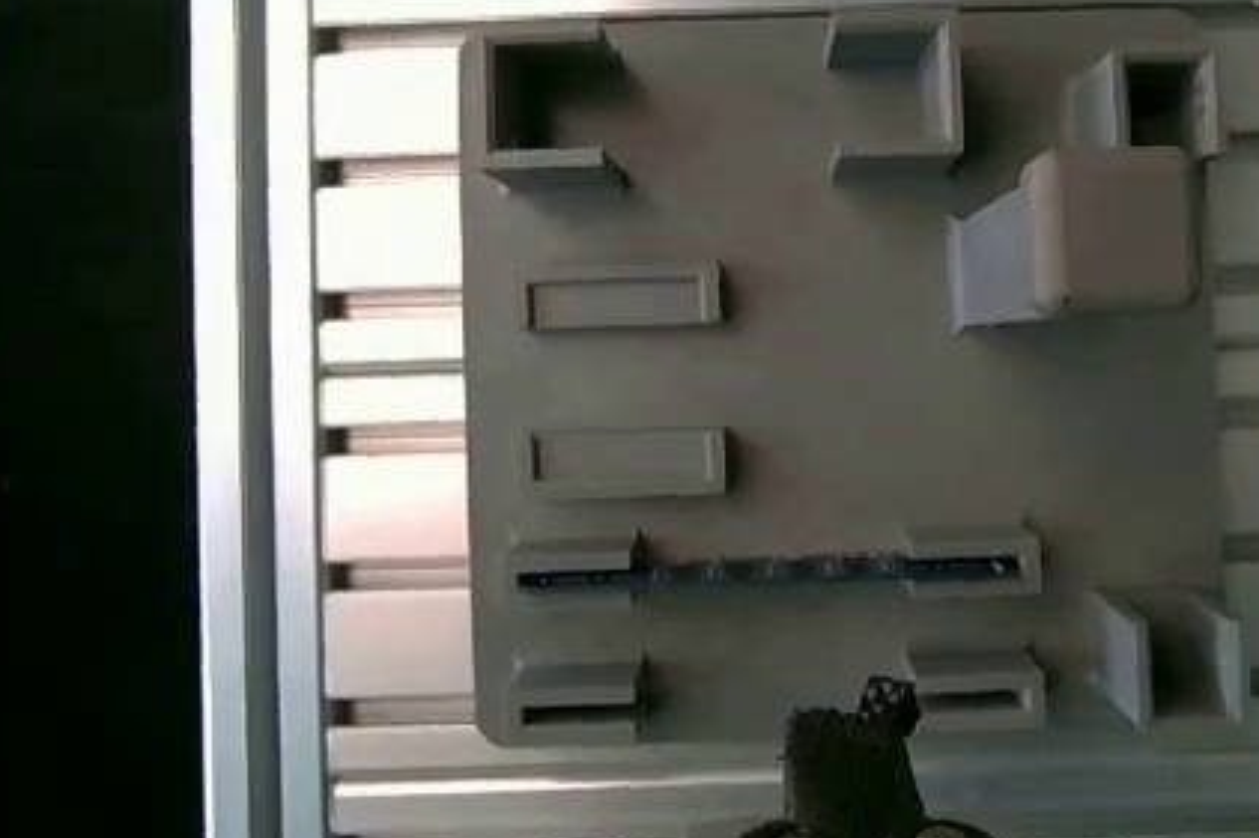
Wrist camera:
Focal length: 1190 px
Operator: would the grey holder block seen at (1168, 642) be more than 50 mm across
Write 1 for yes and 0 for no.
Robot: 0
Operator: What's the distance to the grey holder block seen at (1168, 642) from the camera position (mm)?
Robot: 322
